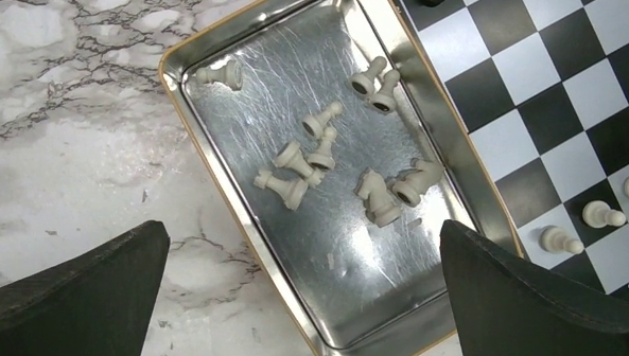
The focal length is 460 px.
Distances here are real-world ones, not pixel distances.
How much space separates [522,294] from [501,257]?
0.019 metres

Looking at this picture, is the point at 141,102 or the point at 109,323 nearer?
the point at 109,323

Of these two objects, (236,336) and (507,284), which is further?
(236,336)

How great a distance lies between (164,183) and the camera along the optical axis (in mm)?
264

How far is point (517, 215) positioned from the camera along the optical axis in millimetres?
264

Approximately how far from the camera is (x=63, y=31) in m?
0.255

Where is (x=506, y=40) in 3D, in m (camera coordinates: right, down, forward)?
(0.109, -0.078, 0.257)

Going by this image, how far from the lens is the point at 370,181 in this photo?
26.4 cm

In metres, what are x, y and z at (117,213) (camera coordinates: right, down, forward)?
(-0.112, 0.020, 0.263)

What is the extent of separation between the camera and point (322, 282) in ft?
0.888

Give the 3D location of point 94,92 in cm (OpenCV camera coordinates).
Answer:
(-12.3, -4.8, 25.8)

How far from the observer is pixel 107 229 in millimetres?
263

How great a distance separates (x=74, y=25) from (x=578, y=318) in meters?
0.275

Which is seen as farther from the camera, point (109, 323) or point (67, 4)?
point (67, 4)

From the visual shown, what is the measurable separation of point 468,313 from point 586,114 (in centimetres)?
19.9

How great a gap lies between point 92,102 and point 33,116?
0.033 m

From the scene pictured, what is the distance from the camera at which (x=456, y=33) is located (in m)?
0.254

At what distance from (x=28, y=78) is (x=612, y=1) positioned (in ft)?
1.099

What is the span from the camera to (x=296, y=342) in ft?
0.906

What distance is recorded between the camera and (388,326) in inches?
10.81

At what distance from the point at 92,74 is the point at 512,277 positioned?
0.245 metres
